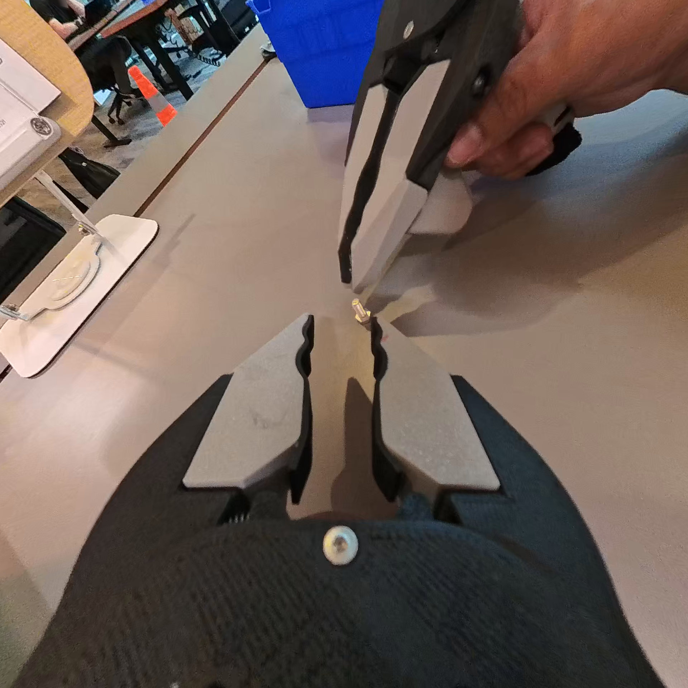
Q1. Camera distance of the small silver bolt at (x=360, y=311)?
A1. I'd say 0.191 m.

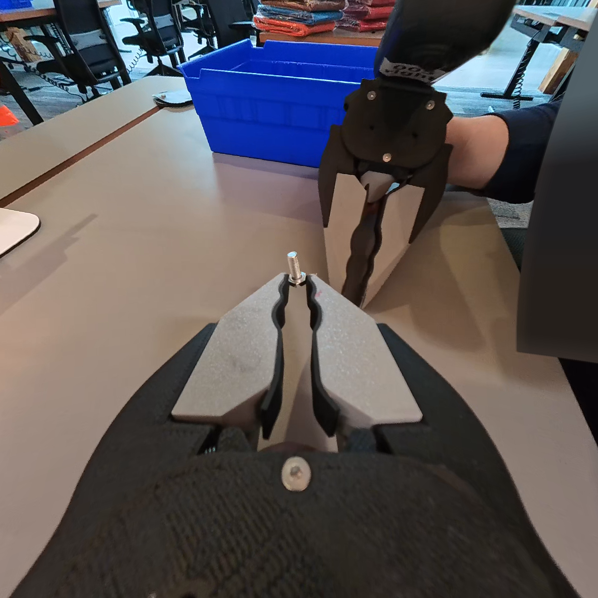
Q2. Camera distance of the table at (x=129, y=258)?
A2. I'd say 0.253 m.

